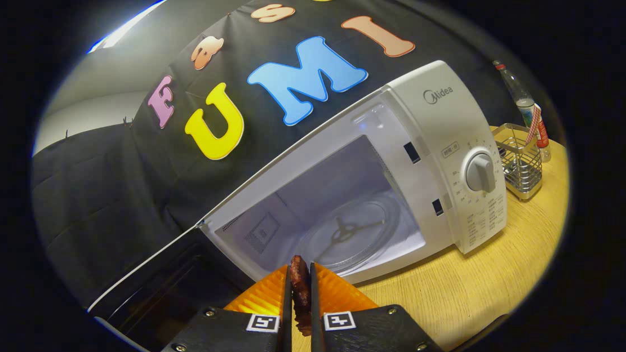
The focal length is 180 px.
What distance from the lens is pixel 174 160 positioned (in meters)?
0.726

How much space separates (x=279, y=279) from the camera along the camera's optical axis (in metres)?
0.102

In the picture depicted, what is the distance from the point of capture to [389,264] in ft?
0.702

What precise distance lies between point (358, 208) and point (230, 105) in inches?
24.59

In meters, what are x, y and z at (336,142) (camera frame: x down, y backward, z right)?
(-0.037, -0.172, 0.023)

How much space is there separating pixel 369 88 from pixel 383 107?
0.462 meters

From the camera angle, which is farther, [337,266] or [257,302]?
[337,266]

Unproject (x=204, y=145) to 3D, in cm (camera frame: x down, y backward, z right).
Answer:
(-16.0, -68.3, -45.6)

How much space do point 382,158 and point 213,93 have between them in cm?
77.0

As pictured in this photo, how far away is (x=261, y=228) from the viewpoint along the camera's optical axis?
0.364 m

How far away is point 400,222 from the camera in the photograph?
0.898 ft

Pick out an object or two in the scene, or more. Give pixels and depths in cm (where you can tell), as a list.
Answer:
- clear glass bottle (524, 103)
- white microwave oven (386, 168)
- square black-and-white coded marker (263, 322): 5.0 cm

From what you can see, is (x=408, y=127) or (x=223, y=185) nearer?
(x=408, y=127)

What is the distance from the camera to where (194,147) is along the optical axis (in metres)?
0.695

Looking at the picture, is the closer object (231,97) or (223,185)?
(231,97)

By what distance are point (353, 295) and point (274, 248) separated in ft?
1.040

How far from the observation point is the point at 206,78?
61.9cm

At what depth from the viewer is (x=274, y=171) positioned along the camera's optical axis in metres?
0.197
